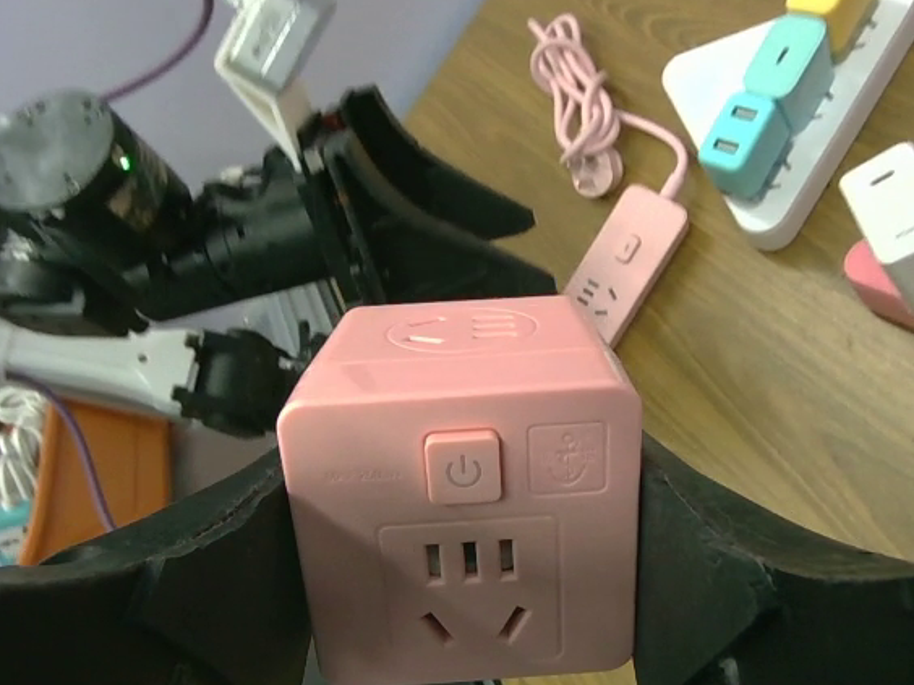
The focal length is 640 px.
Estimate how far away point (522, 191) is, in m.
0.548
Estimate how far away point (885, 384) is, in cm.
30.6
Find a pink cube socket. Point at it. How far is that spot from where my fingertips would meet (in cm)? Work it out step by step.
Where the fingertips would meet: pixel (473, 432), depth ≈ 14.9 cm
Pink cube socket: pixel (469, 491), depth ≈ 10.1 cm
Forward = object depth − fingertip depth = 10.1 − 14.9 = -4.8 cm
Right of the fingertips ≈ 0.1 cm
Down from the fingertips ≈ 0.3 cm
Straight-line distance = √(forward² + right² + down²) = √((-4.8)² + 0.1² + 0.3²) = 4.8 cm
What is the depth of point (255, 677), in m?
0.097
